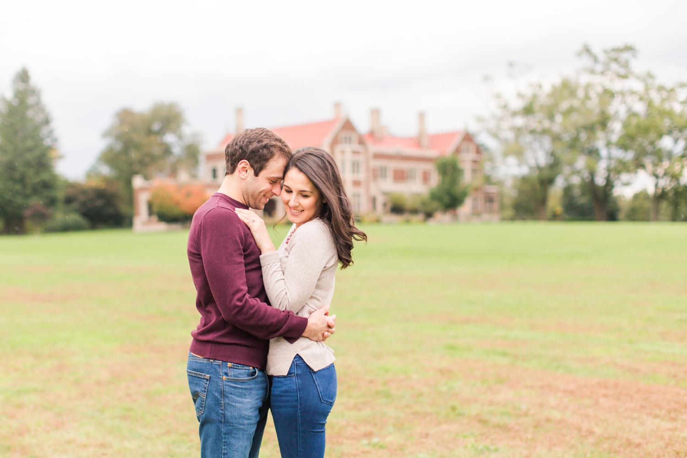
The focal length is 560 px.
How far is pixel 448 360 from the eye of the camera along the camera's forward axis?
23.8 feet

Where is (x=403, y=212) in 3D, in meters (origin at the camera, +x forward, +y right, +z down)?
(53.41, 5.68, -1.57)

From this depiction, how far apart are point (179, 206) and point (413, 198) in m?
21.0

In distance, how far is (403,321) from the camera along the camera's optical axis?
997 centimetres

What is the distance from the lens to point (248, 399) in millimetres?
2371

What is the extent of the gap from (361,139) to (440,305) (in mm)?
41837

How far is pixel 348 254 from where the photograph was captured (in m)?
2.47

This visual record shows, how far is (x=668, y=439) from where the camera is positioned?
14.8 ft

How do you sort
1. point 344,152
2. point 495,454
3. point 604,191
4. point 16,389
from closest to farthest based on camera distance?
1. point 495,454
2. point 16,389
3. point 604,191
4. point 344,152

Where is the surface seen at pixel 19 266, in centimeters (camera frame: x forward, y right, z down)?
(2061, -1189, 138)

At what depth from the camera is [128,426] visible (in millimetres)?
5062

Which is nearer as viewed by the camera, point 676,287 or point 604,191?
point 676,287

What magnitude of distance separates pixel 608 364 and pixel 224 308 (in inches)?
244

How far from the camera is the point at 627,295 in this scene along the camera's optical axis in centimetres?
1201

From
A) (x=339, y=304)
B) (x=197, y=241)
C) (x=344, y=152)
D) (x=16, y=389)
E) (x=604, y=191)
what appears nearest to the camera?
(x=197, y=241)

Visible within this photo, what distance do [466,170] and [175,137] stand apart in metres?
33.8

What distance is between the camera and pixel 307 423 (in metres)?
2.38

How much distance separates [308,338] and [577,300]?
10555mm

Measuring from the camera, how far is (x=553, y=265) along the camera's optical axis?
17.4 metres

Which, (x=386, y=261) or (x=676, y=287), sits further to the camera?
(x=386, y=261)

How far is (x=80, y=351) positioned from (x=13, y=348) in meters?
1.08

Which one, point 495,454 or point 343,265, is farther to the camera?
point 495,454

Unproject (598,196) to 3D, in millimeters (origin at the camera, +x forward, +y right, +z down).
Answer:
(41500, 18835, -2403)
